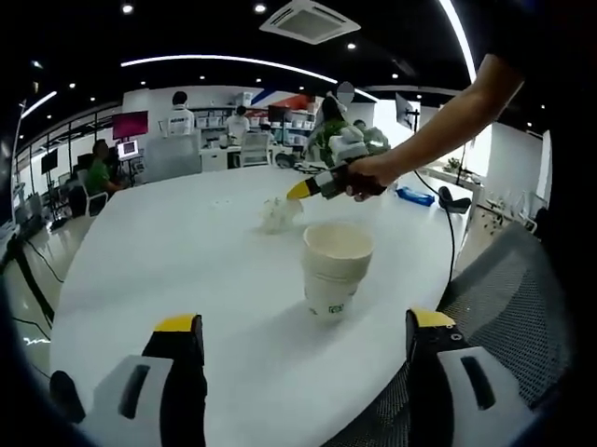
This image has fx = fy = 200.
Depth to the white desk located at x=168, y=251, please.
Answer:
32.7 cm
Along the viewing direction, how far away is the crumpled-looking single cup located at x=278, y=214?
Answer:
40.4 cm
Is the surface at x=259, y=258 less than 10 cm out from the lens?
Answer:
nope
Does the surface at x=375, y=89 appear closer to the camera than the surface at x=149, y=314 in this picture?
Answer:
nope
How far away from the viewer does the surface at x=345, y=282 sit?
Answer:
17.9 cm
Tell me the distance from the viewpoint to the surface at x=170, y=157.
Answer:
123.7 cm
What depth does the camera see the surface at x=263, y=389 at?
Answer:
13.8 cm
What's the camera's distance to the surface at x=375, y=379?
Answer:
14.8 cm
